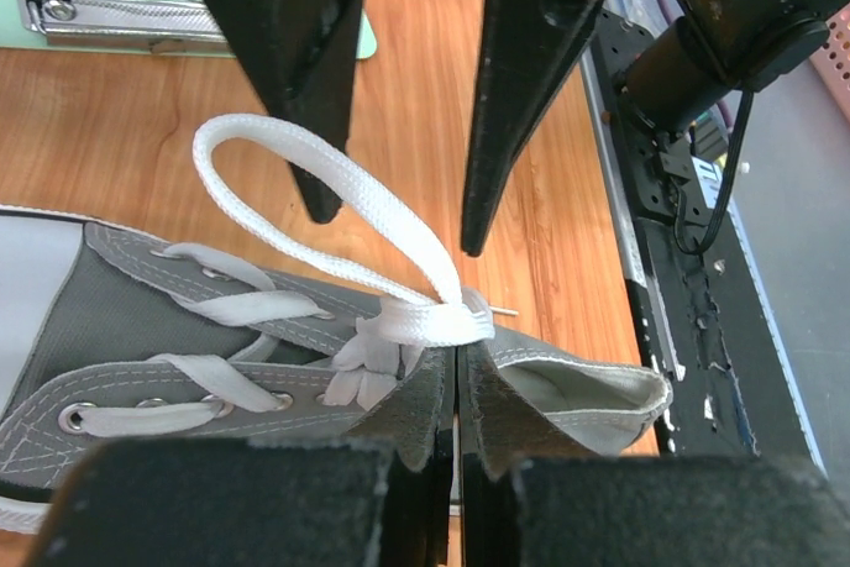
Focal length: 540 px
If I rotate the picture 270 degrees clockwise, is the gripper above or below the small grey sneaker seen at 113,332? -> Above
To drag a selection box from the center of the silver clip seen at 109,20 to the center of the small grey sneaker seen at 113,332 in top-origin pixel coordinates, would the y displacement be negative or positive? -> Positive
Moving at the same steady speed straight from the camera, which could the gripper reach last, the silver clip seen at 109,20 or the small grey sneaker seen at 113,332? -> The silver clip
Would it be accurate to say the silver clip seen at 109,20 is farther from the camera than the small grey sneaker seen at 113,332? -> Yes
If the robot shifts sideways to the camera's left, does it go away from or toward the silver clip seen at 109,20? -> Toward
